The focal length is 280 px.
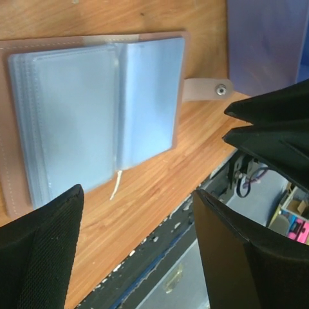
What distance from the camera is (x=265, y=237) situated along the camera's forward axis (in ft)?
0.273

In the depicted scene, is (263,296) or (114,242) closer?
(263,296)

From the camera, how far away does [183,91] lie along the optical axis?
10.05 inches

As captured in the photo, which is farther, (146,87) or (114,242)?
(114,242)

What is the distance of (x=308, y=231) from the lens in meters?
4.182

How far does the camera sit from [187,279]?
0.506 meters

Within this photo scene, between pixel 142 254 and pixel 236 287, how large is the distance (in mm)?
261

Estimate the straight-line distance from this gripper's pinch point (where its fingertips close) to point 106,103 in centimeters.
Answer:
6.2

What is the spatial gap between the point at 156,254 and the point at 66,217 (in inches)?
10.75

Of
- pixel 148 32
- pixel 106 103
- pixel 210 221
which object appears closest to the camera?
pixel 210 221

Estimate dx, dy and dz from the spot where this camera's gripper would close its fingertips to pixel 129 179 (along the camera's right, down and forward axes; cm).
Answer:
(-1.5, 0.2, 10.0)

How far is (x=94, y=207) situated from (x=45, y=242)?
141 millimetres

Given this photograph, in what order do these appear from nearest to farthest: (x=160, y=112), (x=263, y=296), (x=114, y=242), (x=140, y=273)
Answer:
(x=263, y=296)
(x=160, y=112)
(x=114, y=242)
(x=140, y=273)

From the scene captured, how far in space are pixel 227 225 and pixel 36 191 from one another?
0.117 meters

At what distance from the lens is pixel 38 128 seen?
0.479 feet

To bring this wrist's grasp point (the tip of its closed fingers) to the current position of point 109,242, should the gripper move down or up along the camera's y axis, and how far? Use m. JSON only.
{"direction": "down", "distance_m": 0.066}

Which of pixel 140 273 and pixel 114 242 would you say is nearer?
pixel 114 242

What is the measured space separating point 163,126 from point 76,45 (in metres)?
0.104

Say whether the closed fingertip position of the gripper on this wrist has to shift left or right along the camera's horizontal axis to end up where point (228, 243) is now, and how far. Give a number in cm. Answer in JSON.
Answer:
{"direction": "right", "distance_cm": 3.2}

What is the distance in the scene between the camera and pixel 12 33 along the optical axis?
0.128 metres

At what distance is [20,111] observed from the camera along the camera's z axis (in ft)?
0.454

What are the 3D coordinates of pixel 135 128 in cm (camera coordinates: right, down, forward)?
(-1.5, -2.0, 21.0)

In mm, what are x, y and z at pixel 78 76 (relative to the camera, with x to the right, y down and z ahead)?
(-42, -42, 149)

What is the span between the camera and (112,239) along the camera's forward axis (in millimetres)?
268

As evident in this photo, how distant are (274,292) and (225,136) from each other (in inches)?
5.87

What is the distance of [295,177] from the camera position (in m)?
0.209

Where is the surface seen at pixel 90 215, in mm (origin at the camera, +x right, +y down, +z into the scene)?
(-53, 50, 227)
